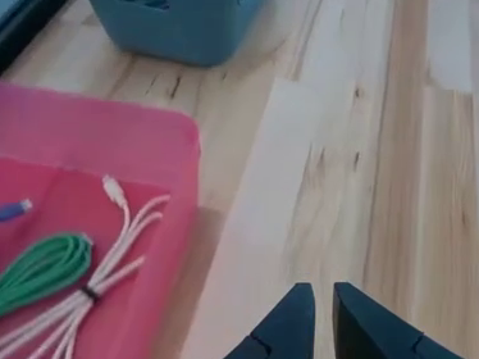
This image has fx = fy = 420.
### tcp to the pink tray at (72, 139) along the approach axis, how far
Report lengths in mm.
The pink tray at (72, 139): 184 millimetres.

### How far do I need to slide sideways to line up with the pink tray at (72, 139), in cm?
Best guess: 15.5 centimetres left.

